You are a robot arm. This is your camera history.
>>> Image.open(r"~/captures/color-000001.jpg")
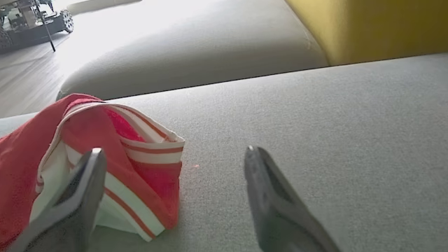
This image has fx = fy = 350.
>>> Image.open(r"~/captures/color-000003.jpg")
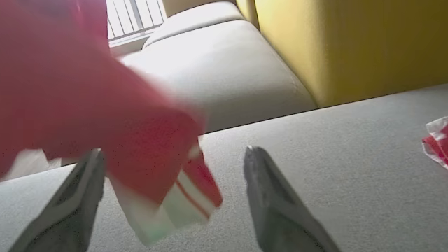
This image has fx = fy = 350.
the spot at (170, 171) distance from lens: 149 millimetres
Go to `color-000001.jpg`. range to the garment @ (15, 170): 248 millimetres
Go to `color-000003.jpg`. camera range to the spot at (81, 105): 147 millimetres
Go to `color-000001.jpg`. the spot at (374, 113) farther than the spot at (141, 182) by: 108 millimetres
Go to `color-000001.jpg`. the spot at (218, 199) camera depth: 269 millimetres
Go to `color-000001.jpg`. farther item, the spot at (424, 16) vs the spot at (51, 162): the spot at (424, 16)
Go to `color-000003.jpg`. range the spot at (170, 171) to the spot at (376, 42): 559 millimetres
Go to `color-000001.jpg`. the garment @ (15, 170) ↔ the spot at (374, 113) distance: 321 millimetres
